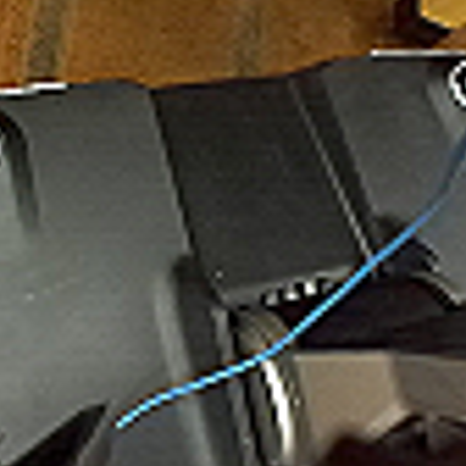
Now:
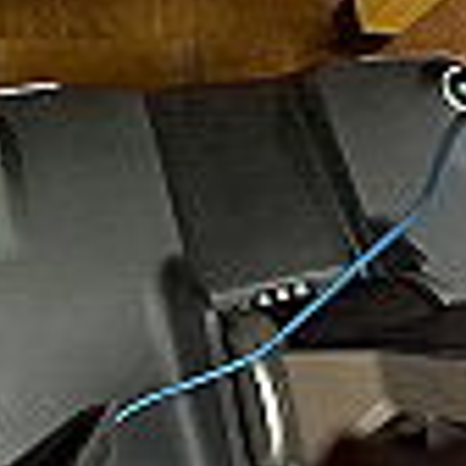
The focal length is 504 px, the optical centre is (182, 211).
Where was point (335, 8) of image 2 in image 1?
out of view
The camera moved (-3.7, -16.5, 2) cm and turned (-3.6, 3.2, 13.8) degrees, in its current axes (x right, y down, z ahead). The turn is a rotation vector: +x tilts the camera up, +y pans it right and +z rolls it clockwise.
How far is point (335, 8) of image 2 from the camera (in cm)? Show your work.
In image 1: out of view, so can't triangulate
Estimated depth ≈ 89.9 cm
